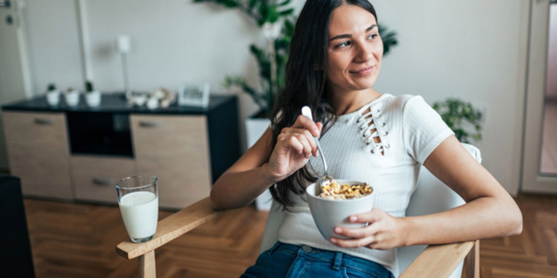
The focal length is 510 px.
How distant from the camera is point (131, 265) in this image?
2.45 m

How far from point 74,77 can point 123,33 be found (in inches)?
21.5

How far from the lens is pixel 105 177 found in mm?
3189

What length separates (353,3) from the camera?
1321mm

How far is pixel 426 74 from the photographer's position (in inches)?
117

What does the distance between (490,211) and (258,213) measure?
78.4 inches

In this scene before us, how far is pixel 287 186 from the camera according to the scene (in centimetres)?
139

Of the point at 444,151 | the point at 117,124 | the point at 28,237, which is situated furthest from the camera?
the point at 117,124

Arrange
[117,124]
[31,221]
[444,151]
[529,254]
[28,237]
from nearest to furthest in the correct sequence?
1. [444,151]
2. [28,237]
3. [529,254]
4. [31,221]
5. [117,124]

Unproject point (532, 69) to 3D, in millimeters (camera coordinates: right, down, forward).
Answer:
(1420, -388, 2859)

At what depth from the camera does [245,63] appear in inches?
128

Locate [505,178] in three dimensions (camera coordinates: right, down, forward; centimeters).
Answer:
(134, 23, 302)

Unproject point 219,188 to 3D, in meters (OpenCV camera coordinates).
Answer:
(-0.16, 0.14, 1.42)

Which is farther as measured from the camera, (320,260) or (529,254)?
(529,254)

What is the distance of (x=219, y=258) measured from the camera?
247 cm

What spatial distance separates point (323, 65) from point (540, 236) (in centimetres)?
182

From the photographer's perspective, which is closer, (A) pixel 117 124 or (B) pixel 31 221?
(B) pixel 31 221

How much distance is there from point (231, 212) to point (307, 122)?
6.40ft

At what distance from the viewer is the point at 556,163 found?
10.2 ft

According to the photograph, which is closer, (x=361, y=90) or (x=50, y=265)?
(x=361, y=90)

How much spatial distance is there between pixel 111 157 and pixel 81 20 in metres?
1.07

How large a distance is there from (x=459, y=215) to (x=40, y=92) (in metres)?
3.49

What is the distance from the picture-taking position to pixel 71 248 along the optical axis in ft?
8.71
